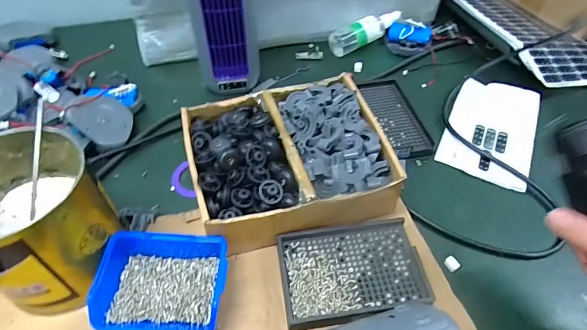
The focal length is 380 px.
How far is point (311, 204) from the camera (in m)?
0.389
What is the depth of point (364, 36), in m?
0.607
